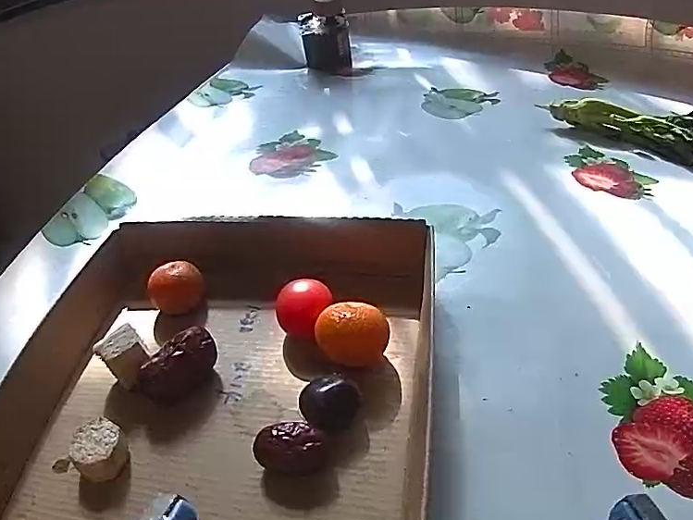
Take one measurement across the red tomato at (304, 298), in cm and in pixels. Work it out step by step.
Actual size ~ 3.0 cm
Edge pixels: (286, 332), (315, 279)
Apparent size = sqrt((315 - 286)**2 + (332 - 279)**2) = 60 px
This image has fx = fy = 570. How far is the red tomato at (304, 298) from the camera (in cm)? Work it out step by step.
Distance from the camera = focal length * actual size / apparent size = 570 * 3.0 / 60 = 28.5 cm
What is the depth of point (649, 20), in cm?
58.0
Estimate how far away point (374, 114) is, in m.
0.515
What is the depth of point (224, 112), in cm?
53.7
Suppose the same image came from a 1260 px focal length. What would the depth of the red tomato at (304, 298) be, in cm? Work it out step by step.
Distance from the camera = focal length * actual size / apparent size = 1260 * 3.0 / 60 = 63.0 cm
